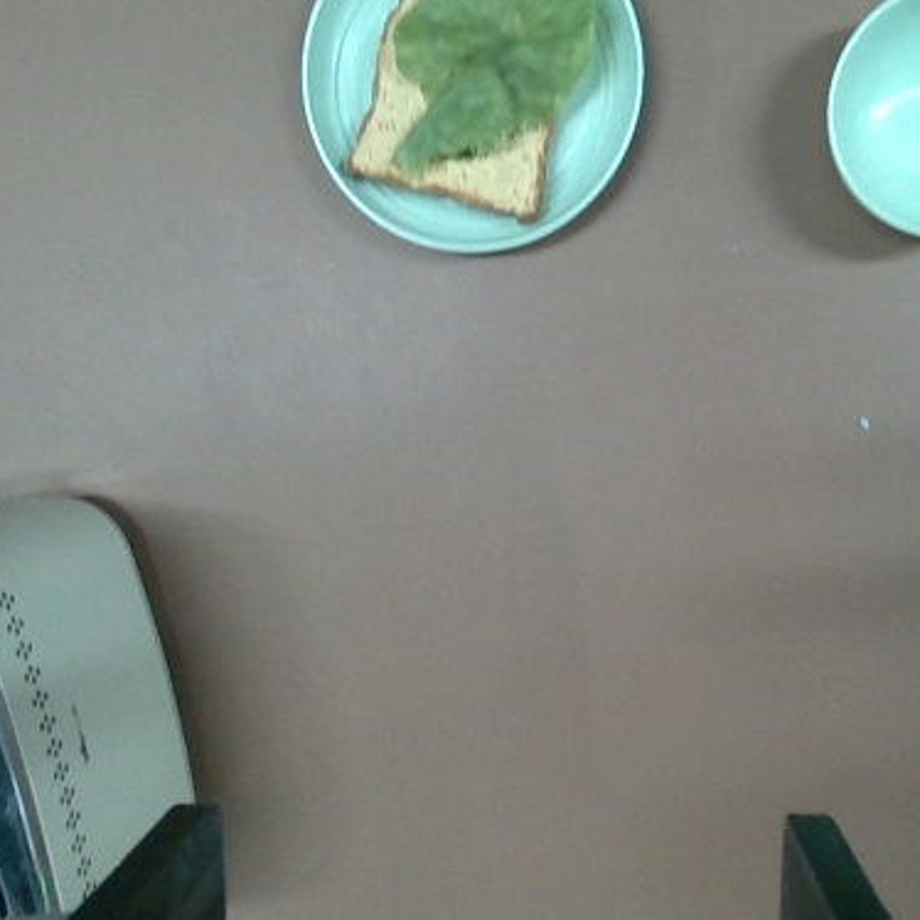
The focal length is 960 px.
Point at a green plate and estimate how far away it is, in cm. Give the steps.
Pixel: (596, 126)
Endpoints: (303, 78), (643, 78)
Apparent span = 643 - 303 = 340 px
True span ≈ 19.9 cm
Depth = focal length · true span / apparent span = 960 · 19.9 / 340 = 56.2 cm
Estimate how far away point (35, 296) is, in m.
0.603
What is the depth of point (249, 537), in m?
0.618
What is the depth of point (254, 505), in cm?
61.5
